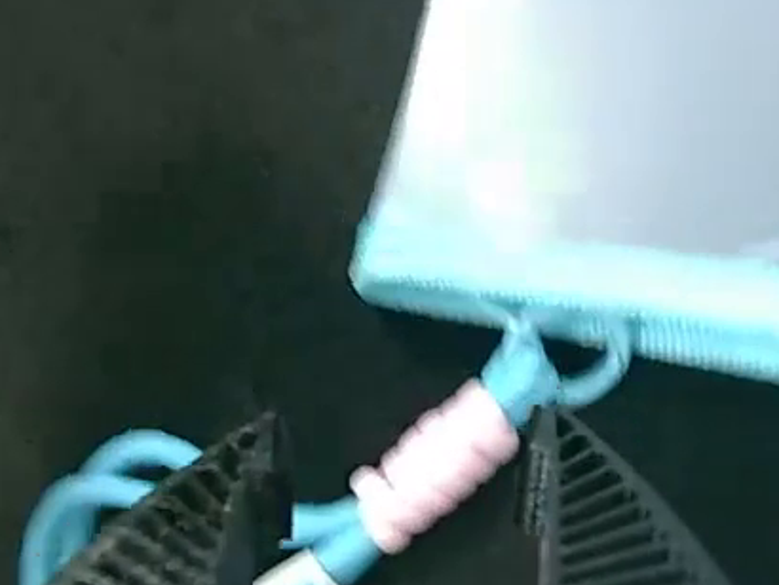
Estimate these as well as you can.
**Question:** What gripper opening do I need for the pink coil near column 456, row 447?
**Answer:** 1.7 cm

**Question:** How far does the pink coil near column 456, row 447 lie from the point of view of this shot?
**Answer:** 15.7 cm

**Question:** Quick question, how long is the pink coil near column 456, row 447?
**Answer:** 3.3 cm

